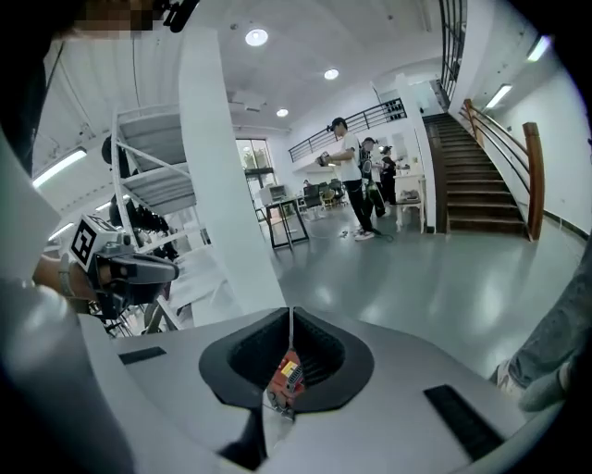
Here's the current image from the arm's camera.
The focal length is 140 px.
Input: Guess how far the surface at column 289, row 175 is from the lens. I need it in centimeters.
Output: Roughly 655.1 centimeters.
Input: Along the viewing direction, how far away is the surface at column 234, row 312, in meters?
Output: Roughly 1.228 meters.
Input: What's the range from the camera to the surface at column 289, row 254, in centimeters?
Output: Roughly 200.2 centimeters.
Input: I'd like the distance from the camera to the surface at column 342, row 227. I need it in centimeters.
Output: Roughly 253.8 centimeters.
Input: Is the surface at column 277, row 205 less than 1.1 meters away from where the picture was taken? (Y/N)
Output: N.
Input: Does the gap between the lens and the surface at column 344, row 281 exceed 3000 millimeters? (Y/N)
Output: N.
